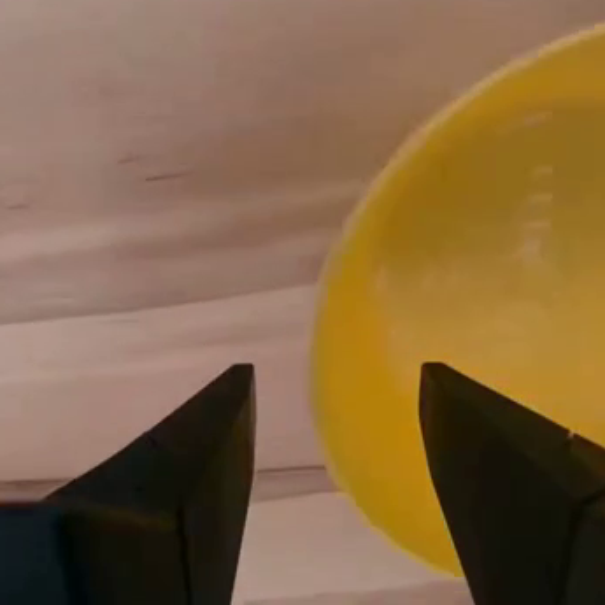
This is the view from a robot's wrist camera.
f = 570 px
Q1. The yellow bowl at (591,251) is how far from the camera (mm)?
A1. ~143 mm

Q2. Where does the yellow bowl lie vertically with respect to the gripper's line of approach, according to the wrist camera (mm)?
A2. up by 17 mm

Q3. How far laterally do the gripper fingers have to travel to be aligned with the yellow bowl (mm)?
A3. right by 66 mm

